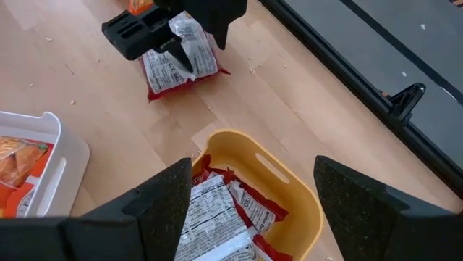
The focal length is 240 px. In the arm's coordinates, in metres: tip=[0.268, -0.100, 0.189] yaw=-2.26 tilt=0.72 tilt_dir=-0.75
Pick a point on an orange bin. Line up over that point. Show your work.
Orange bin: at (236, 153)
Where the gripper would land: (233, 197)
Gap right in the image ≈ 0.004 m
Gap up in the image ≈ 0.051 m
Image right, in the arm's axes = (cos(yaw), sin(yaw)) = (cos(-2.26), sin(-2.26)) = (-0.636, -0.772)
Image up, in the arm's axes = (-sin(yaw), cos(yaw)) = (0.772, -0.636)
Move = gap right × image right + gap up × image up = 0.004 × (-0.636, -0.772) + 0.051 × (0.772, -0.636) = (0.037, -0.036) m
New position = tip + move = (0.268, -0.100) + (0.037, -0.036) = (0.305, -0.136) m
Length of the move = √(0.037² + (-0.036)²) = 0.052 m
Already lined up (within 0.02 m)? 0.052 ≥ 0.02, so no
